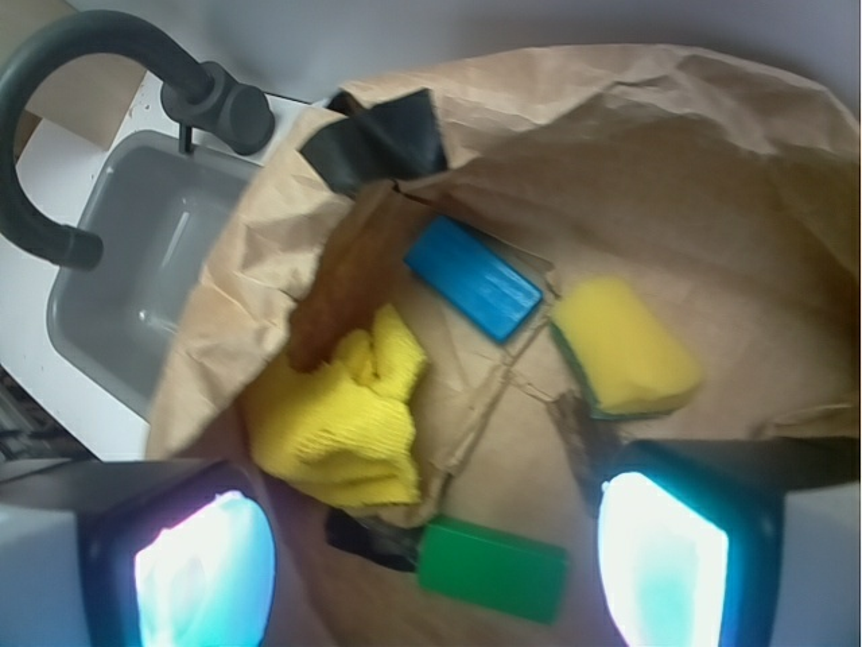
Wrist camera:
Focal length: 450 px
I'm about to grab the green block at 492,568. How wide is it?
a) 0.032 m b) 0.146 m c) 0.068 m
a
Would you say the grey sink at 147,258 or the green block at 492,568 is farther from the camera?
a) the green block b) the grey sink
b
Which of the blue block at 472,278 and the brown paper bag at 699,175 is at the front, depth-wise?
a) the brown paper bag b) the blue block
a
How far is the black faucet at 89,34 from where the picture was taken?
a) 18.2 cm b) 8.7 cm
a
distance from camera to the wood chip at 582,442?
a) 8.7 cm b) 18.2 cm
b
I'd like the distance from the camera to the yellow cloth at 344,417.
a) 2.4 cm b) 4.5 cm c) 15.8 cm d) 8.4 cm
c
